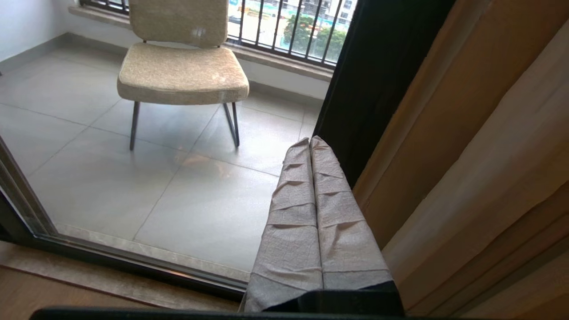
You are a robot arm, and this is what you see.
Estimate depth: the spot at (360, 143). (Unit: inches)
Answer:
It's about 22.8 inches away.
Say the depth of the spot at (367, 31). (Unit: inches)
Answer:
Looks like 17.9 inches.
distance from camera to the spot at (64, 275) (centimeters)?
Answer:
106.6 centimeters from the camera.
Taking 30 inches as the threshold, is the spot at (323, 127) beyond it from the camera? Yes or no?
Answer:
No
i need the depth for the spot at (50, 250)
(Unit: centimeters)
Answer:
109.3 centimeters or so.
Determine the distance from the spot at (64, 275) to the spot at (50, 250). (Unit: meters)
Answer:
About 0.115 meters, straight-line.
